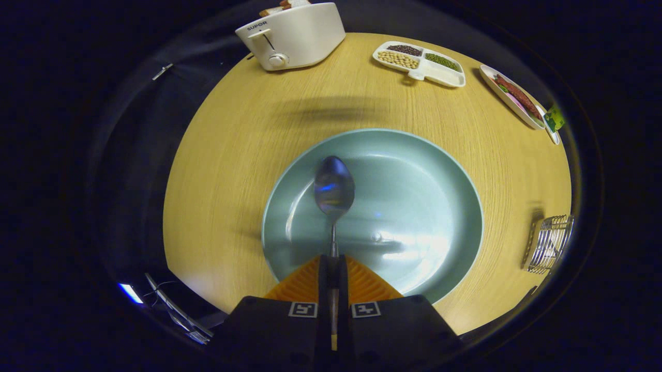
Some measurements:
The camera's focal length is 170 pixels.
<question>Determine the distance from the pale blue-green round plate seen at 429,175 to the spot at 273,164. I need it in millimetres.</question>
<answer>175mm</answer>
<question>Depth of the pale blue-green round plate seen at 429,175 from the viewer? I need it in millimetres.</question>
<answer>149mm</answer>
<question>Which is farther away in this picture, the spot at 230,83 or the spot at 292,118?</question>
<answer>the spot at 230,83</answer>
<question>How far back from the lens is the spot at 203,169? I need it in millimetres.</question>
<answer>218mm</answer>
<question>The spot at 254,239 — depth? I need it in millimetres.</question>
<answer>179mm</answer>
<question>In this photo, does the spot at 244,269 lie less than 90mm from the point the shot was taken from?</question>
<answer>no</answer>
